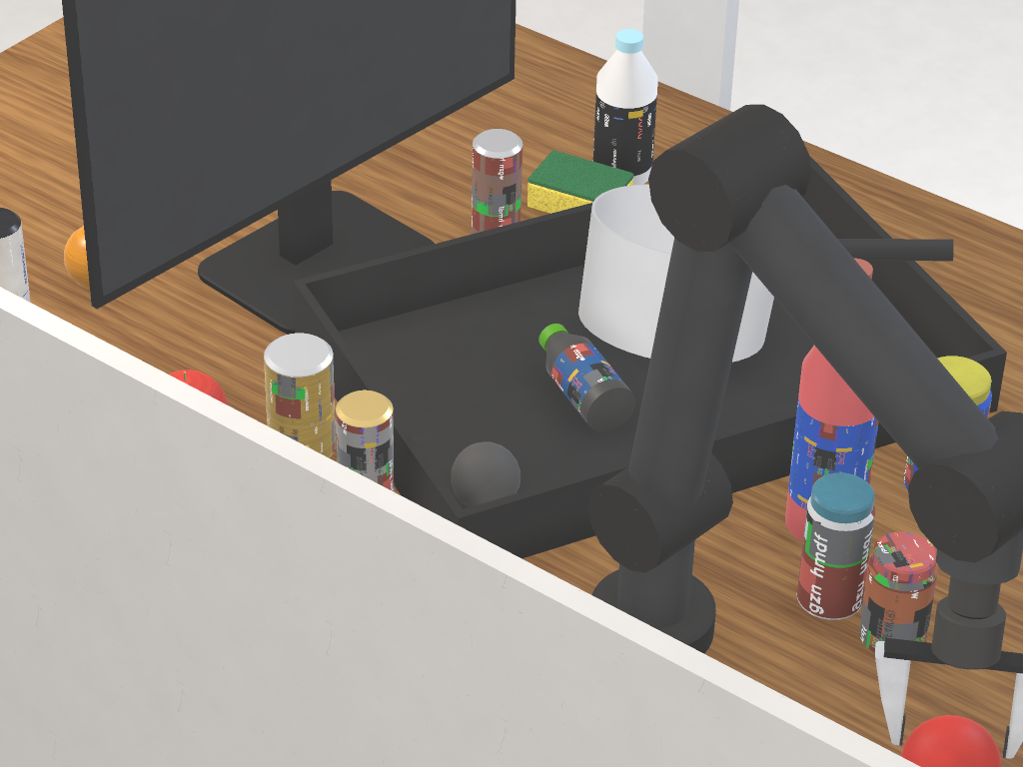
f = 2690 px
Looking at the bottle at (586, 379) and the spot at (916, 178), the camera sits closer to the bottle at (586, 379).
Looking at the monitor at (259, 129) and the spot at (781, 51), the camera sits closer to the monitor at (259, 129).
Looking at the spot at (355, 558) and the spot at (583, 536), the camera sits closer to the spot at (355, 558).
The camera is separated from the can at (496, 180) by 9 feet.
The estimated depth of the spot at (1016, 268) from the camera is 10 feet.
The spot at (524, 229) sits 9 feet from the camera.
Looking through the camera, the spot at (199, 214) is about 9 feet away.
